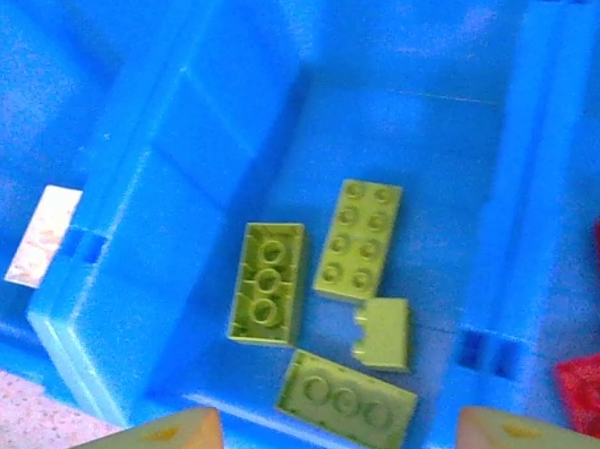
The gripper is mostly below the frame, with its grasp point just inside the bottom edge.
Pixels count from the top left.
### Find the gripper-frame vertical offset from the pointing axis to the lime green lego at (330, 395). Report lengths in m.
Down 0.109 m.

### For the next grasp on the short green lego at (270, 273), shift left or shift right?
Left.

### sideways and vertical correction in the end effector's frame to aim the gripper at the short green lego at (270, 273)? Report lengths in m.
Left 0.033 m; down 0.063 m.

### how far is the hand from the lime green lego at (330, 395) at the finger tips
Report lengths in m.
0.167 m.

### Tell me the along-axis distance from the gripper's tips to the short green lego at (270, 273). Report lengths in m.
0.170 m.

